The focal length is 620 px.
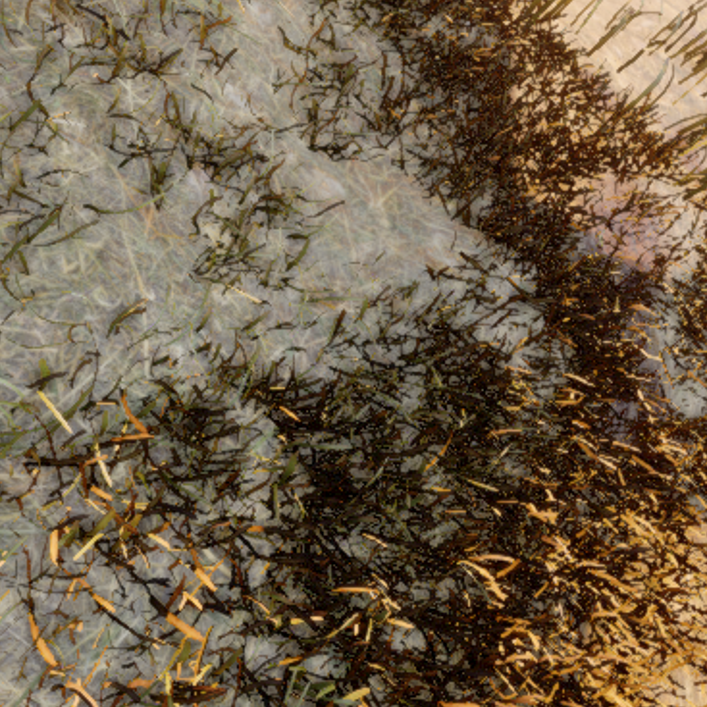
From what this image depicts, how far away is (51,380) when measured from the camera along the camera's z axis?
3.18 meters

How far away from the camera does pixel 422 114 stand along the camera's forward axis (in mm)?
6338

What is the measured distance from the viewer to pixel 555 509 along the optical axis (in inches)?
233

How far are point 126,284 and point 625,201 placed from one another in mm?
5664

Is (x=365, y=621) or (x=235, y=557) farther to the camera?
(x=365, y=621)

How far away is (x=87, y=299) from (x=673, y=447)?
19.8ft

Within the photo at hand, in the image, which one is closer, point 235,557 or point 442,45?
point 235,557

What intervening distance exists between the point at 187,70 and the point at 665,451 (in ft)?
19.0

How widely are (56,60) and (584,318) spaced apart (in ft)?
16.5

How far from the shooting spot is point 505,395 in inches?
211

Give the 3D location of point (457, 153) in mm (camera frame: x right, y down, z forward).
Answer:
(1116, -2170, 6347)

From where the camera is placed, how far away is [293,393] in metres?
4.25

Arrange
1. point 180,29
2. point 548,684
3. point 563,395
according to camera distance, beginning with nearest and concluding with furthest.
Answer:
point 180,29 → point 548,684 → point 563,395

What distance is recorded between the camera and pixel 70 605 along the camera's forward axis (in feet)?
9.80

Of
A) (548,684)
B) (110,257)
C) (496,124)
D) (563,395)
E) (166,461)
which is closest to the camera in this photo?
(166,461)

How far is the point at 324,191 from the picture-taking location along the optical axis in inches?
197

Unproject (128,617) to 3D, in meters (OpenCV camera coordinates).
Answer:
(-1.06, 1.20, 3.15)

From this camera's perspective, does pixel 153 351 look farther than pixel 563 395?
No

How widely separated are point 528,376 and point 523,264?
41.4 inches

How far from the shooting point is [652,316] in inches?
276

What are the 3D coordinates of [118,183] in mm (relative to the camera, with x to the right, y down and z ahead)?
(-1458, -1064, 3688)

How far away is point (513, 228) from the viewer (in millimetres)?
5625

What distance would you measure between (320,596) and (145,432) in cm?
135
